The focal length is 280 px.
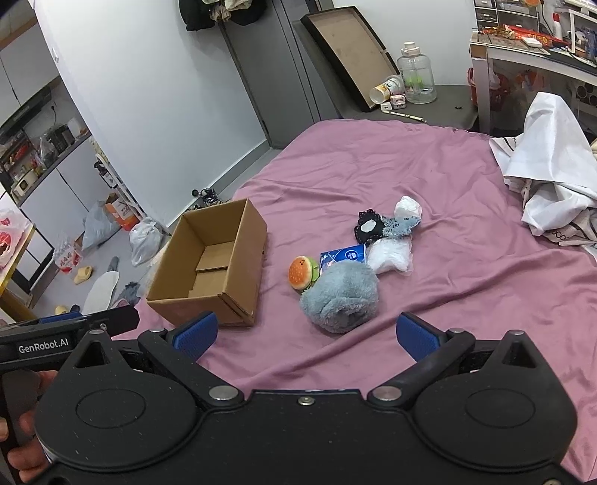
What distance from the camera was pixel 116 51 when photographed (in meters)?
0.887

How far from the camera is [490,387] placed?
0.050 m

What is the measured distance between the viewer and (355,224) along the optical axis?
472 mm

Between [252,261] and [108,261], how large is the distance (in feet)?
5.639

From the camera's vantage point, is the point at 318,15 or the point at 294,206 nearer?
the point at 294,206

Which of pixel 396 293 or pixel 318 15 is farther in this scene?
pixel 318 15

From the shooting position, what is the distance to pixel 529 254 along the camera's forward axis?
0.297 meters

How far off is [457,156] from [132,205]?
175.7 cm

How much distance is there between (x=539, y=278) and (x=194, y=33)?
180.4 centimetres

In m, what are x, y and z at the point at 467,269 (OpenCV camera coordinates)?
(0.214, 0.031, 0.326)

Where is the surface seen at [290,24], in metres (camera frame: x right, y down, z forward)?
(-0.076, -1.098, 1.052)

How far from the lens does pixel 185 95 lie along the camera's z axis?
4.244 feet

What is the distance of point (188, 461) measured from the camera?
35 mm

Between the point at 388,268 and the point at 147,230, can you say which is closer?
the point at 388,268

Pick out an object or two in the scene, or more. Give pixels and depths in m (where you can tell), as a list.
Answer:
- empty open cardboard box (212, 264): 0.520 m
- clear plastic bag (390, 257)
- water jug (416, 74)
- burger plush (303, 272): 0.404 m
- small grey-white plush (399, 227): 0.394 m
- blue tissue pack (343, 256)

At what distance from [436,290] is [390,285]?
0.069 m

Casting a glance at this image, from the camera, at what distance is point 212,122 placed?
4.895 ft

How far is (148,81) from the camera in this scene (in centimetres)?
110.1
